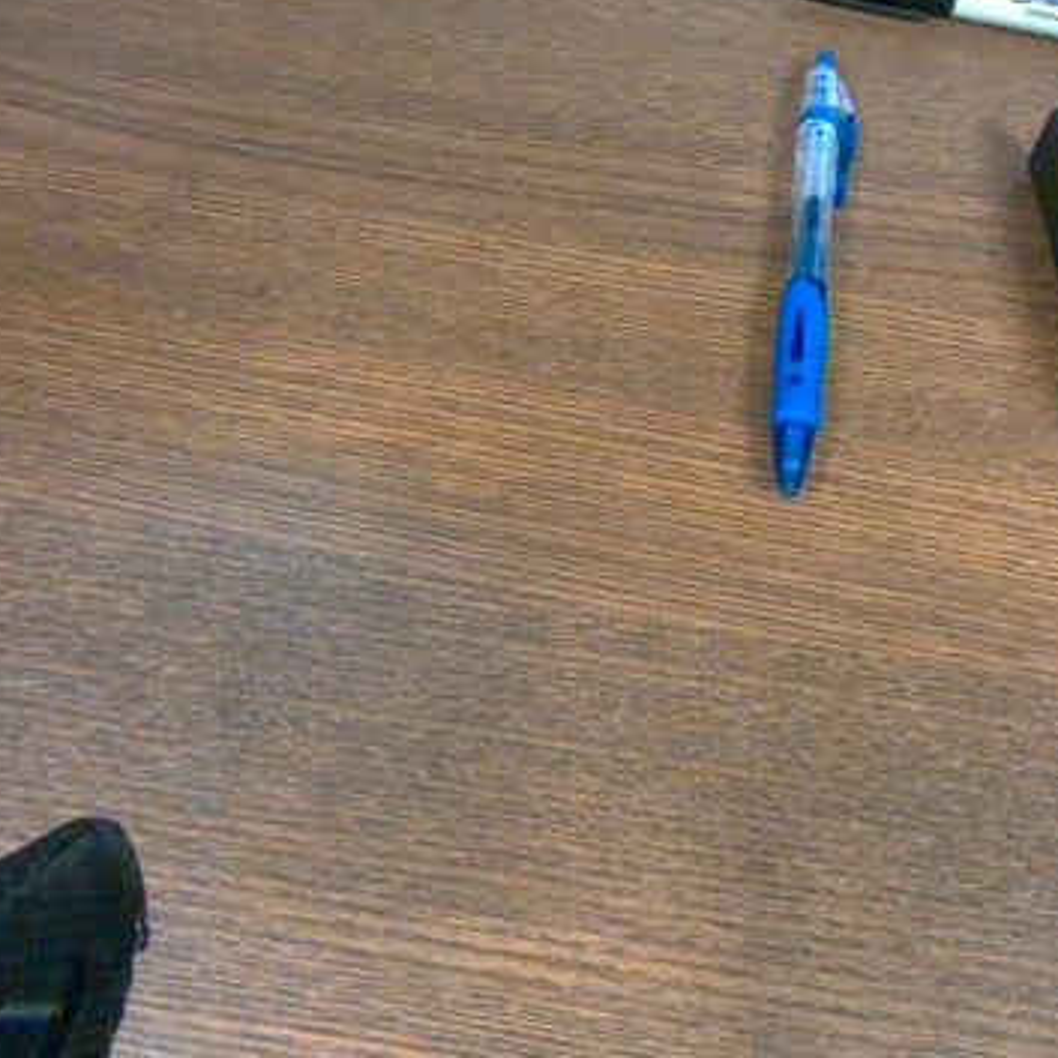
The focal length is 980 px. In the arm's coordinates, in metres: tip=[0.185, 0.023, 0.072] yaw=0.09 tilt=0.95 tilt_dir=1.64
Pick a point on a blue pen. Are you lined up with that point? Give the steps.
Blue pen: pixel (825, 124)
Spot straight below the gripper: (599, 942)
Error right in the image ≈ 0.054 m
Error up in the image ≈ 0.199 m
Image right, in the arm's axes = (cos(yaw), sin(yaw)) = (cos(0.09), sin(0.09)) = (0.996, 0.090)
Image up, in the arm's axes = (-sin(yaw), cos(yaw)) = (-0.090, 0.996)
Move = error right × image right + error up × image up = 0.054 × (0.996, 0.090) + 0.199 × (-0.090, 0.996) = (0.036, 0.203) m
Goal = tip + move = (0.185, 0.023) + (0.036, 0.203) = (0.221, 0.226) m
Length of the move = √(0.036² + 0.203²) = 0.206 m
Lined up (within 0.02 m)? 0.206 ≥ 0.02, so no
